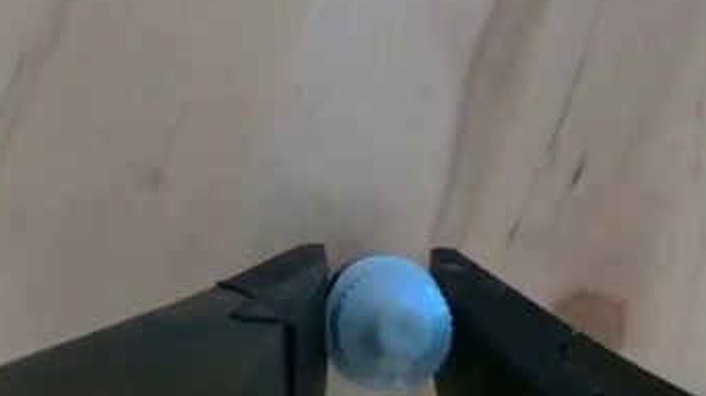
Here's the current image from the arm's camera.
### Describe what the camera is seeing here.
Two black gripper fingers hold a round, pale blue cap-like object with a ridged edge above a light wood-grain surface.

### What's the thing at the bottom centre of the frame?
It's a round, pale blue cap-like object with a ridged rim.

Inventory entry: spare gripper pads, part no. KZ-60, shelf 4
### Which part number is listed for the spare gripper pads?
The part number listed is KZ-60.

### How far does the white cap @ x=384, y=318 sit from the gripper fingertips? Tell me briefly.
Around 2.4 centimeters to the white cap @ x=384, y=318.

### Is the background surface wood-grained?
Yes, it's light wood grain.

